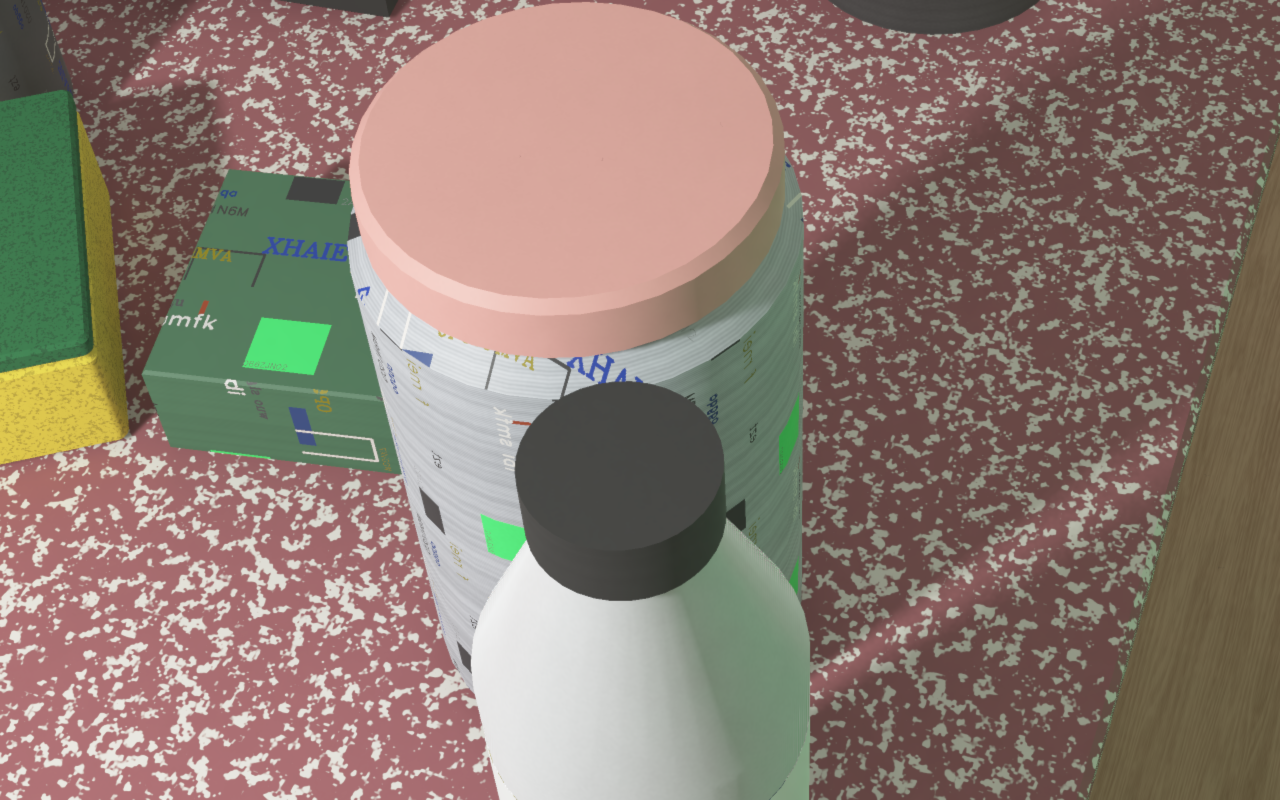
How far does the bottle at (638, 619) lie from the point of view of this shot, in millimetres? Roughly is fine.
301 mm
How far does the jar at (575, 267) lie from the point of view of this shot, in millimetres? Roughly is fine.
341 mm
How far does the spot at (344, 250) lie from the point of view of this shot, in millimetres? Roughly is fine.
511 mm
